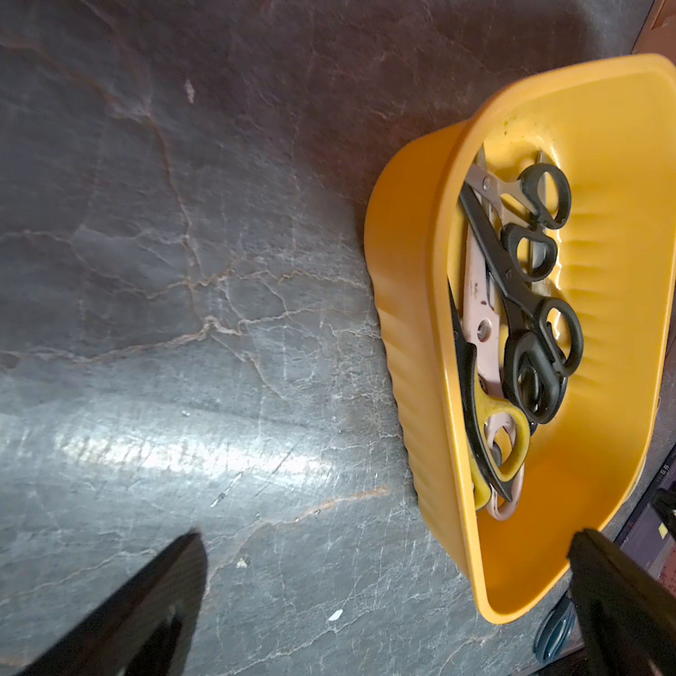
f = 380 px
In the gripper's forward direction, the gap from the tips to the yellow box at x=603, y=114 measures 0.14 meters.
For a straight-on approach to the yellow box at x=603, y=114, shift the end effector 0.10 meters right and 0.09 meters up.
